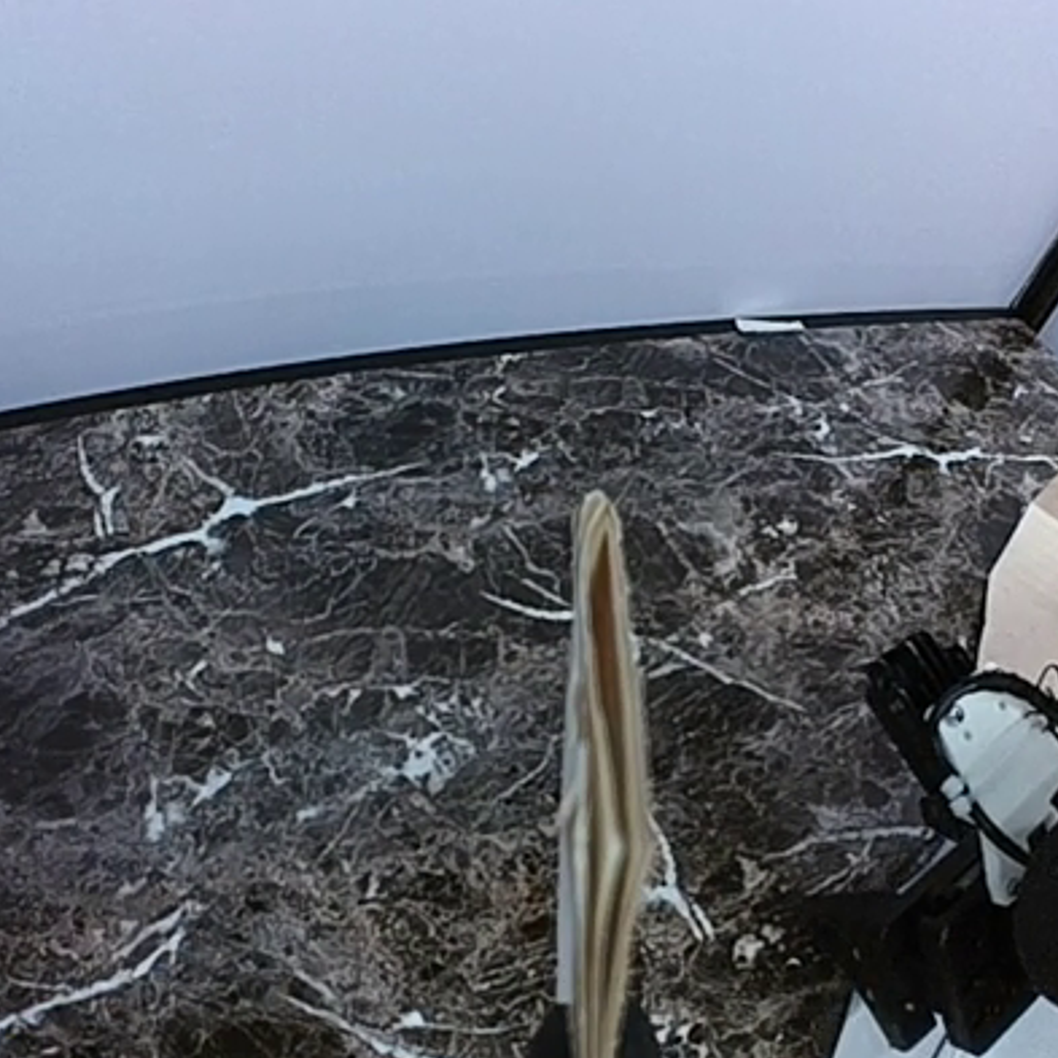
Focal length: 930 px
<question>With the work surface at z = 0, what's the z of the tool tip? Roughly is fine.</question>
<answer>about 26 centimetres</answer>
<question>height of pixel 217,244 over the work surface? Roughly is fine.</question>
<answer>about 8 centimetres</answer>
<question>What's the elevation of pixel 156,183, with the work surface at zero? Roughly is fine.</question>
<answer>about 12 centimetres</answer>
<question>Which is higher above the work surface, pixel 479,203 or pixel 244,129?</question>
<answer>pixel 244,129</answer>
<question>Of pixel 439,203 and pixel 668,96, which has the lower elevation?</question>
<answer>pixel 439,203</answer>
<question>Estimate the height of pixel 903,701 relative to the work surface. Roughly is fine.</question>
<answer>about 14 centimetres</answer>
